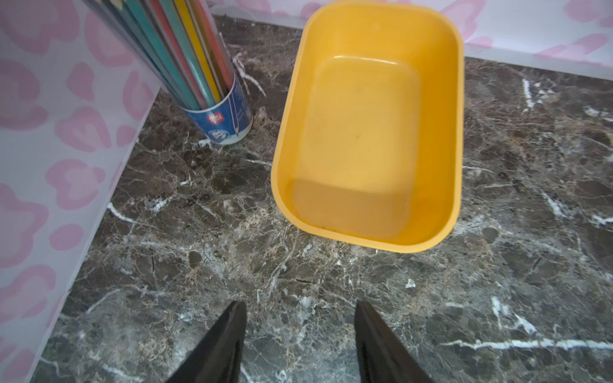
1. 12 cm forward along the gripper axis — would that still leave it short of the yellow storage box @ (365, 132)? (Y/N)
Y.
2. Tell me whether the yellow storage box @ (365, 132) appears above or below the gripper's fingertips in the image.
Above.
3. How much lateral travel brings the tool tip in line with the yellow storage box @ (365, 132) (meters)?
right: 0.082
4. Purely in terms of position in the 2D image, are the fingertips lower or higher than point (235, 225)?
Lower.
